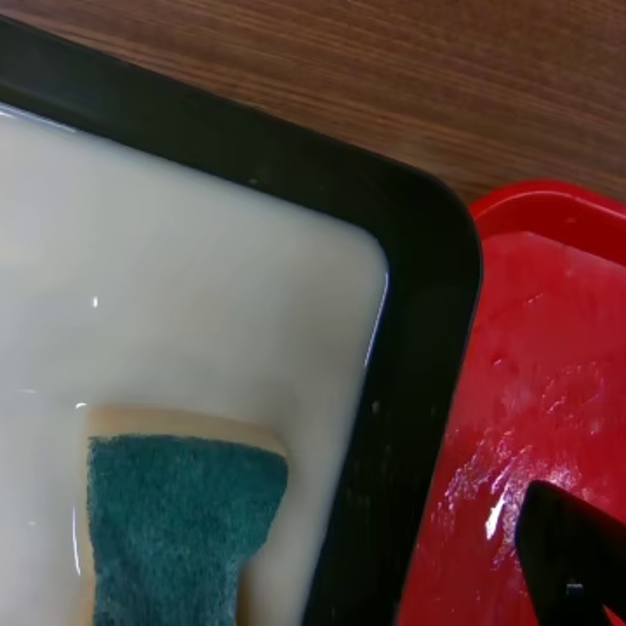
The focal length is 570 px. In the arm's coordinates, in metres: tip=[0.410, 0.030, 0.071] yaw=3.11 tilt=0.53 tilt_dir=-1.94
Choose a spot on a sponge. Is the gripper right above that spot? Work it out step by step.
Sponge: at (185, 468)
Spot straight below the gripper: (196, 454)
Offset right in the image ≈ -0.002 m
Offset up in the image ≈ -0.004 m
Image right, in the arm's axes = (cos(yaw), sin(yaw)) = (cos(3.11), sin(3.11)) = (-1.000, 0.032)
Image up, in the arm's axes = (-sin(yaw), cos(yaw)) = (-0.032, -1.000)
Move = offset right × image right + offset up × image up = -0.002 × (-1.000, 0.032) + (-0.004) × (-0.032, -1.000) = (0.002, 0.004) m
Target = tip + move = (0.410, 0.030) + (0.002, 0.004) = (0.412, 0.034) m
Distance to move = √(0.002² + 0.004²) = 0.004 m
Lined up (within 0.02 m)? 0.004 < 0.02, so yes
